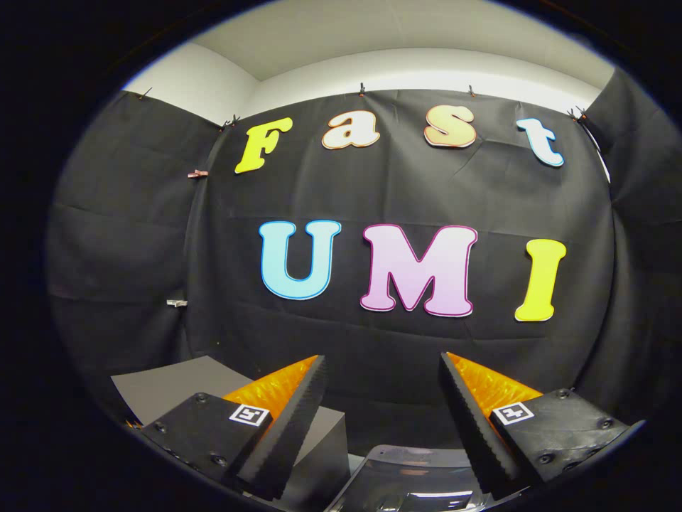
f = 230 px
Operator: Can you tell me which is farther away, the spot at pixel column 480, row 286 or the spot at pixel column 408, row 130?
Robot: the spot at pixel column 408, row 130
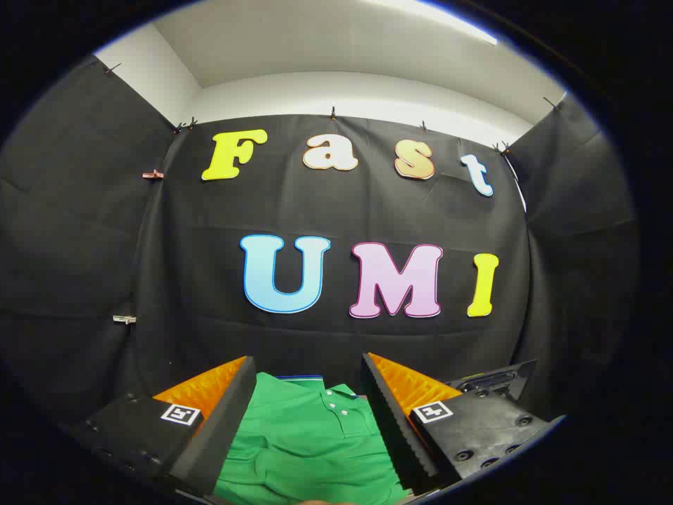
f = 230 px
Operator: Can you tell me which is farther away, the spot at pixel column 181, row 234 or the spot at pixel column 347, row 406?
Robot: the spot at pixel column 181, row 234
